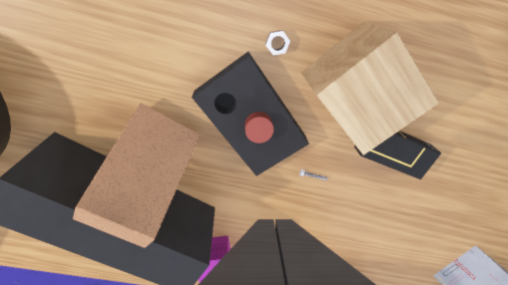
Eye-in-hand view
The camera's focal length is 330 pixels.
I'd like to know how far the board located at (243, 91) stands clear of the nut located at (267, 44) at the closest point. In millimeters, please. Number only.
11
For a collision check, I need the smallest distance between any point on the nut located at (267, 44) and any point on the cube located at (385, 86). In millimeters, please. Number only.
18
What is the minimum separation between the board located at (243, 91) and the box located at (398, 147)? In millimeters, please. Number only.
38
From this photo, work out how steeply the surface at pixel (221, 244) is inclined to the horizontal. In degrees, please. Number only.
90
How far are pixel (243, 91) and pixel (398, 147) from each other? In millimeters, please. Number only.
114
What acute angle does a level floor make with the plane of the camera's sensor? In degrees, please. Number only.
26
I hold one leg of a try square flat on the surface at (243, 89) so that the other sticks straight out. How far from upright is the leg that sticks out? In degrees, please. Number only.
0
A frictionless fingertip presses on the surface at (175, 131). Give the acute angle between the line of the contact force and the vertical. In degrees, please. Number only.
59
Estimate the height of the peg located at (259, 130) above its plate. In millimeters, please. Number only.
9
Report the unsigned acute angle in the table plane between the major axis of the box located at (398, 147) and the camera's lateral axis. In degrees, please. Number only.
24
